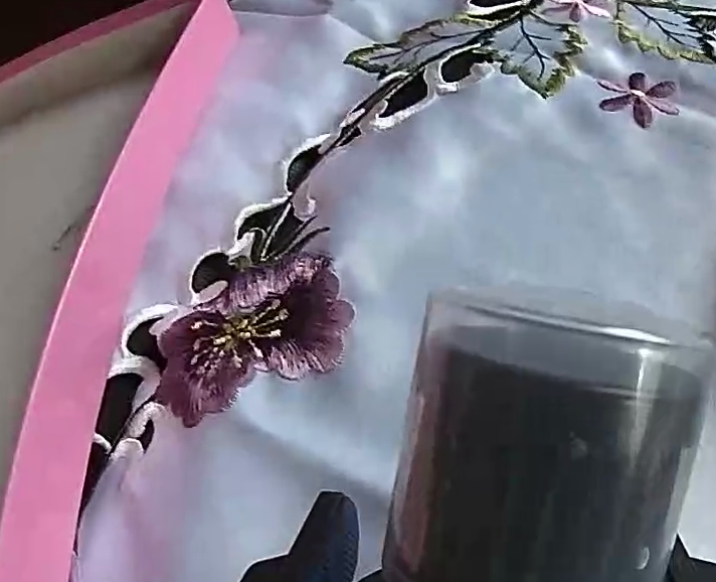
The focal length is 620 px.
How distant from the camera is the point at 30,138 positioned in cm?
28.2

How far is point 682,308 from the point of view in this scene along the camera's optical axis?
141 mm

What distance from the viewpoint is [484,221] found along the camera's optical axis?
0.557ft

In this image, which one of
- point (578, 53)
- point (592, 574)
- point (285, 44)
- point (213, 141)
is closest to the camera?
point (592, 574)

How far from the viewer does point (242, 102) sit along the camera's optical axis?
0.239 metres

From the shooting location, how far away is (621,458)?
0.213 feet

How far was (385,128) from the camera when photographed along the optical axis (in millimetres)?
201

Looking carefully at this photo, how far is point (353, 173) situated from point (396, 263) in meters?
0.040

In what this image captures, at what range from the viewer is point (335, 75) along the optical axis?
237 millimetres

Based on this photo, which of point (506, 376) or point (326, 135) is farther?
point (326, 135)

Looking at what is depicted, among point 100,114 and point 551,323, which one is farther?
point 100,114

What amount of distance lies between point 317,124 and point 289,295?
0.081m

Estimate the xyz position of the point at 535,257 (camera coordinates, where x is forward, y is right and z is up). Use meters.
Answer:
(0.160, 0.047, 0.009)

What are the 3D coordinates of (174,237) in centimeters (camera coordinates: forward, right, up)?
(20.7, -6.4, 1.9)

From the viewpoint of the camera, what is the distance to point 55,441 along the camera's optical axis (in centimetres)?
14.5

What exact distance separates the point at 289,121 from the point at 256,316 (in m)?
0.090

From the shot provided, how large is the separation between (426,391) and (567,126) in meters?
0.133
